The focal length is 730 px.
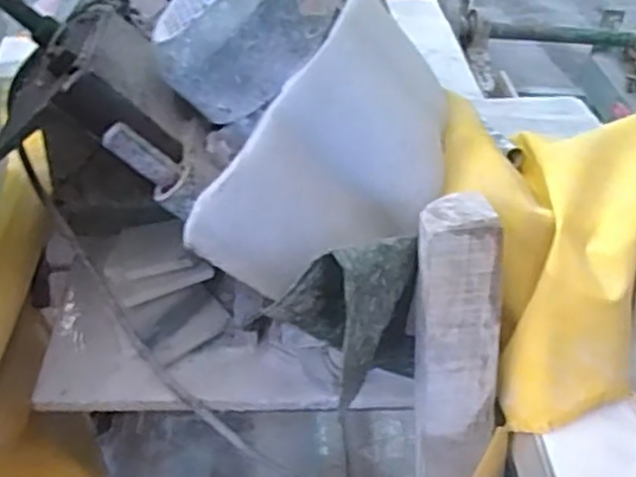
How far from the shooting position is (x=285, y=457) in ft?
4.984

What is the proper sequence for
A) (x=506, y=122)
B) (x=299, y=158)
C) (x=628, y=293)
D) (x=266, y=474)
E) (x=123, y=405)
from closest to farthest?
(x=299, y=158) → (x=628, y=293) → (x=123, y=405) → (x=506, y=122) → (x=266, y=474)

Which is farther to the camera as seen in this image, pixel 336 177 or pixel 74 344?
pixel 74 344

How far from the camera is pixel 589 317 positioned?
647 millimetres

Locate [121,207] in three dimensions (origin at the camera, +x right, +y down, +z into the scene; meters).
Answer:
(-0.239, -0.039, 0.891)

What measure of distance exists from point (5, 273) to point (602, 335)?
0.601 metres

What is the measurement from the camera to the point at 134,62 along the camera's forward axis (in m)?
0.637

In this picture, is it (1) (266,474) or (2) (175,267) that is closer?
(2) (175,267)

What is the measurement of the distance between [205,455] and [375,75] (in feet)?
3.582

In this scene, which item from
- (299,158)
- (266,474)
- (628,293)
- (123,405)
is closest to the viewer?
(299,158)

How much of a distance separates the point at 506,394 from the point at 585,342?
8.9 centimetres

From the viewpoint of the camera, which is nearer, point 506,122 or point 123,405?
point 123,405

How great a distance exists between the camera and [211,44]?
0.557 meters

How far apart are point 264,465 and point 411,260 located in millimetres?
962

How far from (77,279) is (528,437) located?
1.676 feet

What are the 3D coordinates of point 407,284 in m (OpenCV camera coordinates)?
(0.081, 0.041, 0.654)

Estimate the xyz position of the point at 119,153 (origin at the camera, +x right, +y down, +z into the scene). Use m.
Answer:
(-0.153, -0.066, 0.564)

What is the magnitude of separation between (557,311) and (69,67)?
18.55 inches

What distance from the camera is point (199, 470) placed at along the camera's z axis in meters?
1.482

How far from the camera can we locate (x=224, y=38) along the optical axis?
55.0 cm

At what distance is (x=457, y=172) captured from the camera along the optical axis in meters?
0.671

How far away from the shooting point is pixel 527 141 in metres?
0.785

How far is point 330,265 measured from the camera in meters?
0.580
